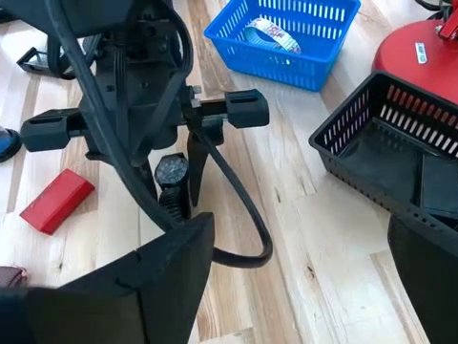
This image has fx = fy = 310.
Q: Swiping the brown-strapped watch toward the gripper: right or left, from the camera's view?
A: right
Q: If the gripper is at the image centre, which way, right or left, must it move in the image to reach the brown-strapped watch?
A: left
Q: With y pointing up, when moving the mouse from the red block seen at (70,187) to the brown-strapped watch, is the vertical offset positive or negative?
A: negative
